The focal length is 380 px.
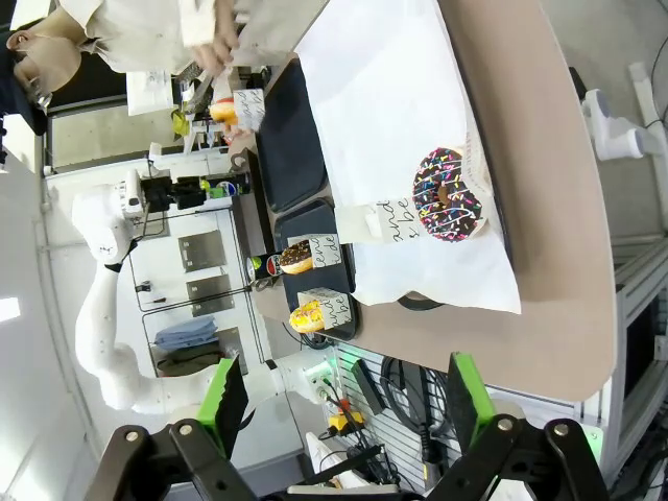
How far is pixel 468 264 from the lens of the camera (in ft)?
1.23

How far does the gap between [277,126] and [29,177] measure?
335.4 centimetres

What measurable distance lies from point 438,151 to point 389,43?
158 millimetres

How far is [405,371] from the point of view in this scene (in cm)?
79.1

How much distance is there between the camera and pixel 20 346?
217.3 cm

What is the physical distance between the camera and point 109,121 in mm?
3296

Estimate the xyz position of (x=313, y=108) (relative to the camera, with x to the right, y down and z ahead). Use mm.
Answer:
(-33, -231, 552)

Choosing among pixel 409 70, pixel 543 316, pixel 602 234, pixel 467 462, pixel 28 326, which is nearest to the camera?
pixel 467 462

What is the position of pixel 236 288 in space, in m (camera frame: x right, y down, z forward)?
(-1.043, 0.325, 3.912)

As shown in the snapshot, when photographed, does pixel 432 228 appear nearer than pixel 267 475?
Yes

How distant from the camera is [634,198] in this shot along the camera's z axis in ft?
2.69

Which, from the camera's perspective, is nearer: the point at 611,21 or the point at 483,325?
the point at 483,325

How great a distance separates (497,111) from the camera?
1.037 feet

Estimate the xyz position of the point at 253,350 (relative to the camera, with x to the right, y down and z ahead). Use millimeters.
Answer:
(-906, 1024, 4048)

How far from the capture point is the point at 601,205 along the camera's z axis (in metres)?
0.25

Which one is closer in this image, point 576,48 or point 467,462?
point 467,462

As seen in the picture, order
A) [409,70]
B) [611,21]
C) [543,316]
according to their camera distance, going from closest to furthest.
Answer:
[543,316] → [409,70] → [611,21]

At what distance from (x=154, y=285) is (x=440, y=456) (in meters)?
3.48

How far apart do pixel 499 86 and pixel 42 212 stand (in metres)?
4.00

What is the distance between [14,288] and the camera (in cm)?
224.9

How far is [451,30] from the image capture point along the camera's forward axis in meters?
0.33

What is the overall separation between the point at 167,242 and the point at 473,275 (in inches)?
144.78

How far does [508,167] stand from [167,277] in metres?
3.76
